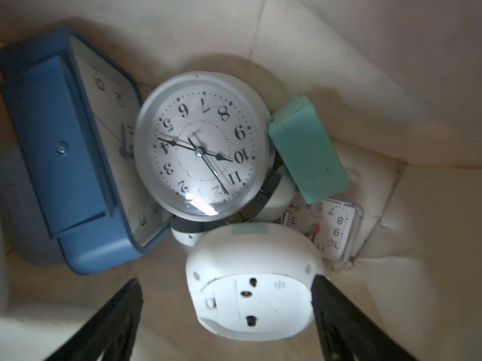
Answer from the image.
how far in front of the tool tip is the white alarm clock at (x=251, y=297), along the approach
Use mm. Answer: 21 millimetres
By how much, and which way, is the white alarm clock at (x=251, y=297) off to the side of the gripper? Use mm. Answer: right: 17 millimetres
